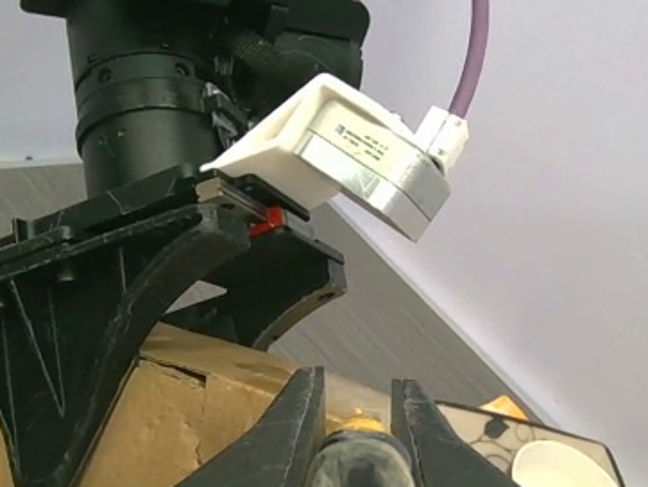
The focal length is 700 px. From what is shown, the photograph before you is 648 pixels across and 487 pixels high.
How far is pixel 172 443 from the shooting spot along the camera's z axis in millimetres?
222

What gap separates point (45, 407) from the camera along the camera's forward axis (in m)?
0.233

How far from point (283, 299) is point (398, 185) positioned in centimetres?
8.4

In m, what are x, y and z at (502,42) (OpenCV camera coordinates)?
(0.188, -0.210, 0.745)

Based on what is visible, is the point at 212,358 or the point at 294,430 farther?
the point at 212,358

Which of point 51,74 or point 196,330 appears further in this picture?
point 51,74

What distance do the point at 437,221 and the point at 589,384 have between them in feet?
0.838

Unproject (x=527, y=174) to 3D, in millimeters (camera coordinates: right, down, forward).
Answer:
(217, -73, 745)

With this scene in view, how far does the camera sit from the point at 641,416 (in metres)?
0.687

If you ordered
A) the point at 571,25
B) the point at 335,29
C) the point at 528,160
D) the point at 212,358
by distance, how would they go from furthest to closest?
the point at 528,160, the point at 571,25, the point at 335,29, the point at 212,358

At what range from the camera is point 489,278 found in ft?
2.603

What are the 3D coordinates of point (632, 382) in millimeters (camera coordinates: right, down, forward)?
(317, 142, 690)

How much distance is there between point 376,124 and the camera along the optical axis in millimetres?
227

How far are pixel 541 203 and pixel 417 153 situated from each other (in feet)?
1.807

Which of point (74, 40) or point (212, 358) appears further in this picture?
point (74, 40)

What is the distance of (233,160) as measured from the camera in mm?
231

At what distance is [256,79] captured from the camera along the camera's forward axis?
0.296m

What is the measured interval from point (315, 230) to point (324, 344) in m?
0.195

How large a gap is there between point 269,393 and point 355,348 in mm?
497

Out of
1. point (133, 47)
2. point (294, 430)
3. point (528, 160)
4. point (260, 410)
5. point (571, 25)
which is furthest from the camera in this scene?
point (528, 160)

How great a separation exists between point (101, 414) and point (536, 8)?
2.085ft

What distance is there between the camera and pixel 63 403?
0.231 m

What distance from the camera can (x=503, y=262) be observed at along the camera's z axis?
0.778m
